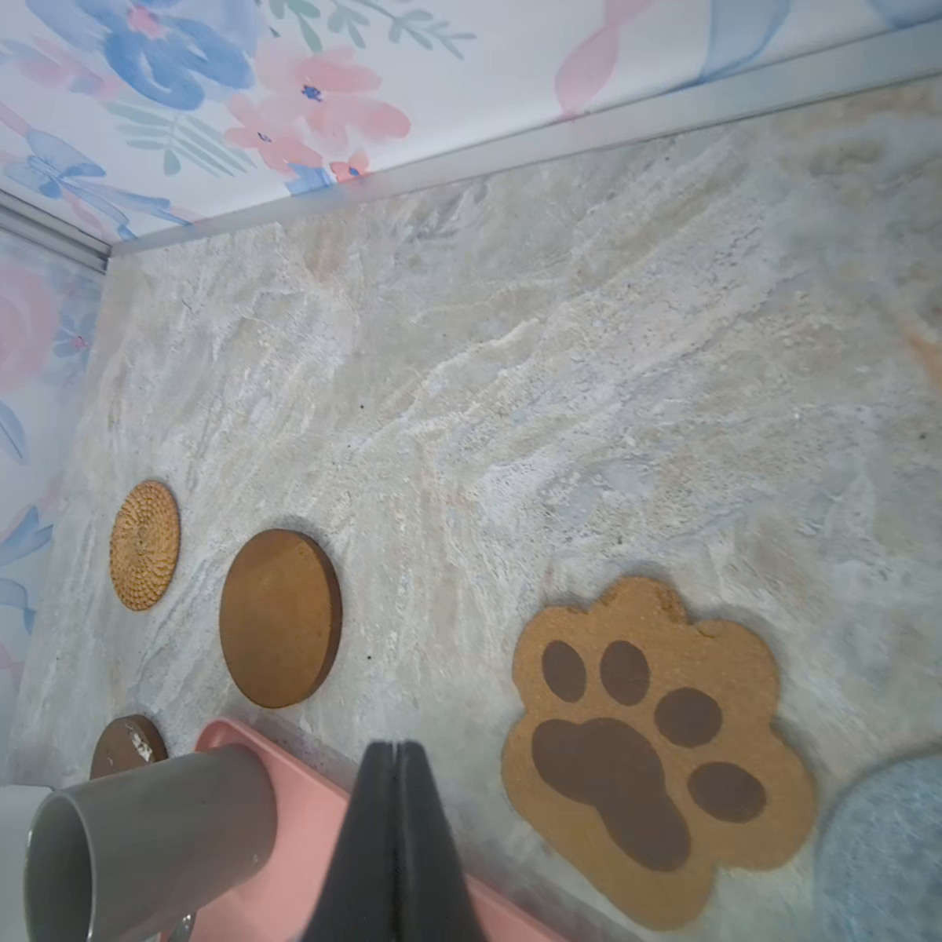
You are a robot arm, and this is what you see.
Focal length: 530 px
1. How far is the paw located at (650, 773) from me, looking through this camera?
21.6 centimetres.
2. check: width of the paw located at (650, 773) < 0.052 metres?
No.
